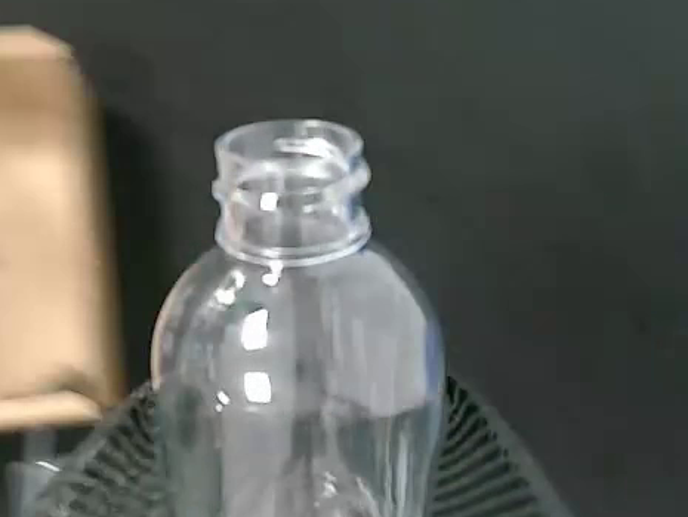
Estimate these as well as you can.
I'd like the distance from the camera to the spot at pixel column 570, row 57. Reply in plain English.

Roughly 13.7 inches.

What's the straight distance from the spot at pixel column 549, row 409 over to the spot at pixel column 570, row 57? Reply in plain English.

About 7.0 inches, straight-line.

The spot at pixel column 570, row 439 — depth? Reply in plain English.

The depth is 11.9 inches.

